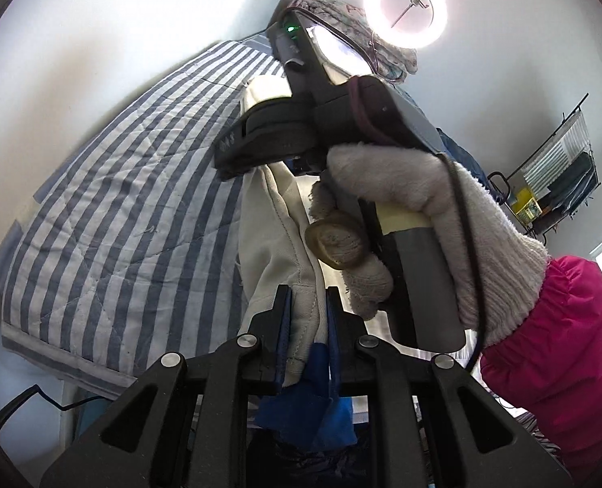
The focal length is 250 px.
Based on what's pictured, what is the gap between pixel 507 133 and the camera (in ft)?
5.151

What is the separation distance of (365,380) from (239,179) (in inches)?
9.23

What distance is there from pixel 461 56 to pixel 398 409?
7.228 ft

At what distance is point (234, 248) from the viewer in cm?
21.3

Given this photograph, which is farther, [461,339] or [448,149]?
[448,149]

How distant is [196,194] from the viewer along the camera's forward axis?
0.221 meters

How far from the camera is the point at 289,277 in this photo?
127 mm

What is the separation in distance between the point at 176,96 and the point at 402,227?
1.151 feet

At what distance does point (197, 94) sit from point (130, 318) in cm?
32.3

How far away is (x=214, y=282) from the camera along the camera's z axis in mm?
189

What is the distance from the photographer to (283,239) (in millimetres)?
135

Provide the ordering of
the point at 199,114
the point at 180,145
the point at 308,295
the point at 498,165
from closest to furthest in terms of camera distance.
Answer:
the point at 308,295 → the point at 180,145 → the point at 199,114 → the point at 498,165

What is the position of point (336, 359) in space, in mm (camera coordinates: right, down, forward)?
(12, 39, 76)

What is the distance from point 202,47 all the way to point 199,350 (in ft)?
2.008

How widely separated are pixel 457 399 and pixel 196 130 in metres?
0.328

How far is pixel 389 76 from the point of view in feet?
3.588

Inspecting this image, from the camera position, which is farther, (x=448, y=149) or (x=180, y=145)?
(x=448, y=149)

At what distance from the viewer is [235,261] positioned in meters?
0.207

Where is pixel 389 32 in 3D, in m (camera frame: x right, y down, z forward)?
(0.262, -0.630, 0.499)

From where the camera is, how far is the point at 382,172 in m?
0.082

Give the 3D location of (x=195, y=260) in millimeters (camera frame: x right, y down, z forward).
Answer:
(-87, 14, 190)

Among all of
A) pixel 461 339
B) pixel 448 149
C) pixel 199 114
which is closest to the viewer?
pixel 461 339

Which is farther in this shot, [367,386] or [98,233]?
[98,233]
